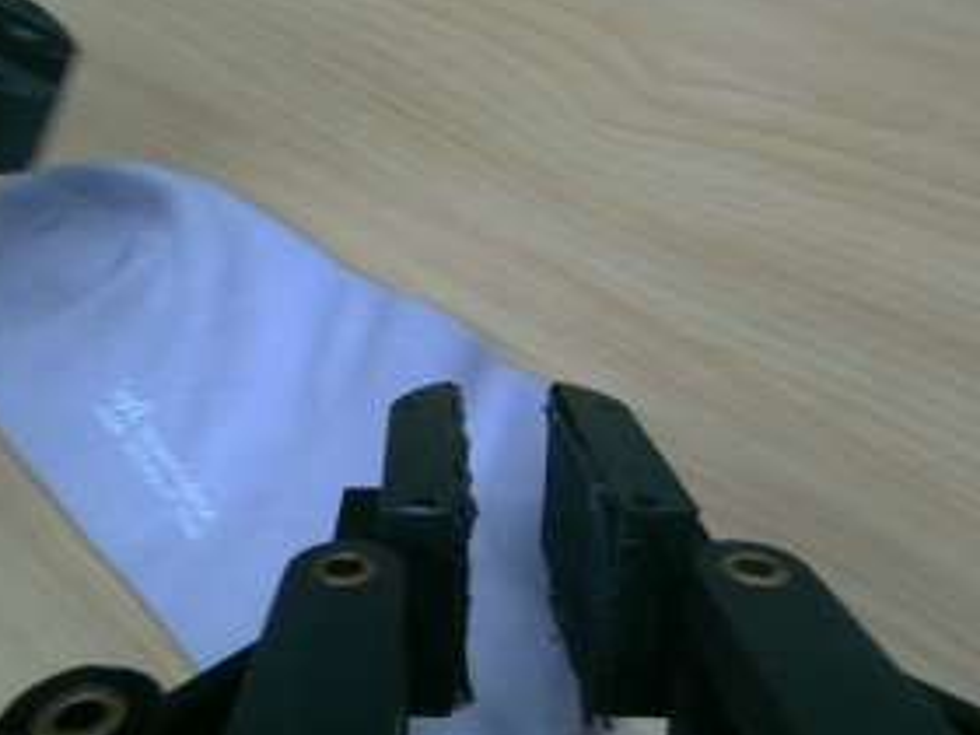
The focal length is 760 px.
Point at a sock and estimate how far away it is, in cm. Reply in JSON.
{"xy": [187, 358], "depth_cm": 17.8}
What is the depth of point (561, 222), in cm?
19.2
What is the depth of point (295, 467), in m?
0.16
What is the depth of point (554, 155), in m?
0.20
